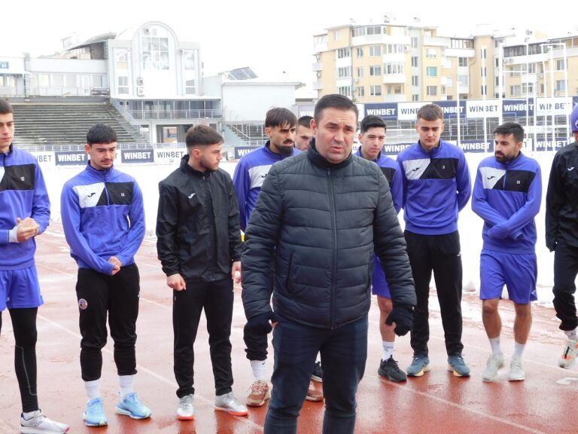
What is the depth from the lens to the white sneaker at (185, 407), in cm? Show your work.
Edges: (185, 395), (185, 420)
True span across the view: about 15.3 cm
Span in pixels = 420 - 395 = 25 px
Focal length: about 980 px
Distance = focal length * true span / span in pixels = 980 * 15.3 / 25 = 599.8 cm
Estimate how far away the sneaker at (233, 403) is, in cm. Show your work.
Edges: (214, 401), (248, 412)
True span across the view: about 21.8 cm
Span in pixels = sqrt((248 - 214)^2 + (412 - 401)^2) = 36 px
Distance = focal length * true span / span in pixels = 980 * 21.8 / 36 = 593.4 cm
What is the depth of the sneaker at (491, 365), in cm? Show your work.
Edges: (499, 352), (489, 381)
True span across the view: about 20.8 cm
Span in pixels = sqrt((499 - 489)^2 + (381 - 352)^2) = 31 px
Distance = focal length * true span / span in pixels = 980 * 20.8 / 31 = 657.5 cm
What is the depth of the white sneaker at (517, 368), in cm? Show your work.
Edges: (516, 356), (516, 381)
True span across the view: about 17.3 cm
Span in pixels = 381 - 356 = 25 px
Distance = focal length * true span / span in pixels = 980 * 17.3 / 25 = 678.2 cm
